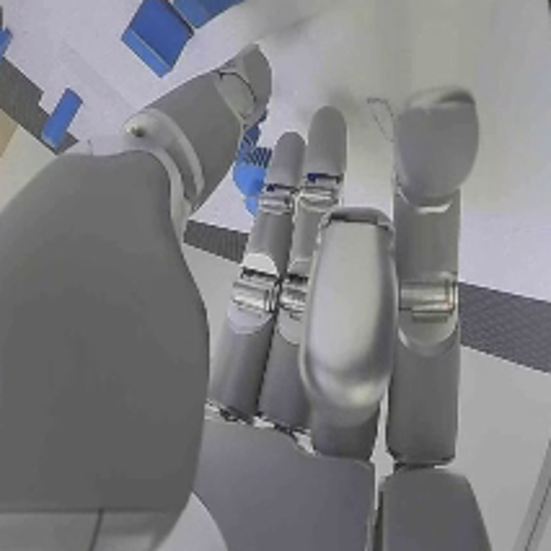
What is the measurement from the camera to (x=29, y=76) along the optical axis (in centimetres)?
26.1

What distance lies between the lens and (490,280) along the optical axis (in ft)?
0.625

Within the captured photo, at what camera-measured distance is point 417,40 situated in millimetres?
94

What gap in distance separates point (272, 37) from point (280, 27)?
0.013 metres

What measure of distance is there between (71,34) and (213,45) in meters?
0.114

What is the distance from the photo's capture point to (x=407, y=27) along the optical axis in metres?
0.091

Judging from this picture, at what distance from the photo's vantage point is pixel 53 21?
0.521ft

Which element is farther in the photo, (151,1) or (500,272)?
(500,272)

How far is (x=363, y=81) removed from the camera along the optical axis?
11.6 centimetres

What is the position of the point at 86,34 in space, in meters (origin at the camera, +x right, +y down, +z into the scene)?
(-0.101, -0.106, 0.155)

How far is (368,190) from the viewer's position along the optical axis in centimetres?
17.2

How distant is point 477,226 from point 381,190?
0.160 feet

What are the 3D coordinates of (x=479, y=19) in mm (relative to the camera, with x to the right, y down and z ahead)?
(59, -52, 79)

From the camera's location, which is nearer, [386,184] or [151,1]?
[151,1]

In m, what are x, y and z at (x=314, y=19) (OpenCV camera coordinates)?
(0.015, -0.064, 0.101)

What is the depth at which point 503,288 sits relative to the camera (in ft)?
0.619

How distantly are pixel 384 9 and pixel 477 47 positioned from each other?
0.029 meters

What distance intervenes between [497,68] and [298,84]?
0.072 meters

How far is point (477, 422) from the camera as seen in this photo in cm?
74.5

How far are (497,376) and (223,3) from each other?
0.901 meters

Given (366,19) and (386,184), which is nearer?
(366,19)
